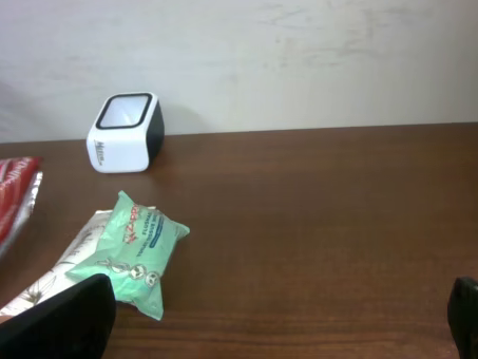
Question: Operator question: is the green packet on the right of the gripper? (Y/N)
Answer: N

Question: the depth at the green packet, in centimeters?
Answer: 31.6 centimeters

